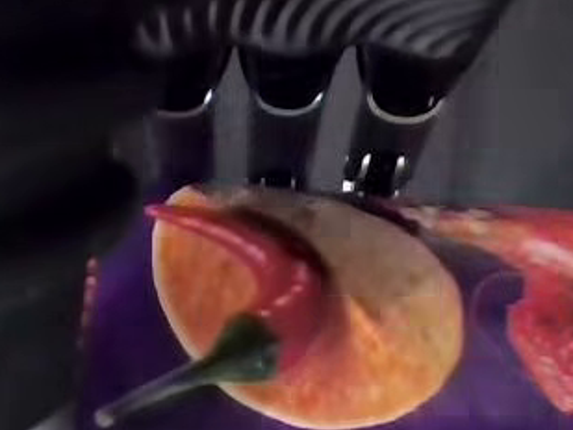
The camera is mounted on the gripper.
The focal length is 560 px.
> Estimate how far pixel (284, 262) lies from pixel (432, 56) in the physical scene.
Around 0.040m.
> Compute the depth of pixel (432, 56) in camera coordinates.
Around 0.099m.
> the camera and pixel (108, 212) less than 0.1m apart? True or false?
True.
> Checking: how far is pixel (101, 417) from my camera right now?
Around 0.075m.
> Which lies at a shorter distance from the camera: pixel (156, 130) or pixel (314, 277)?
Pixel (314, 277).
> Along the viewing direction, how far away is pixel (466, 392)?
Around 0.088m.
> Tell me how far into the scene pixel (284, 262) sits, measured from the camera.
Around 0.090m.
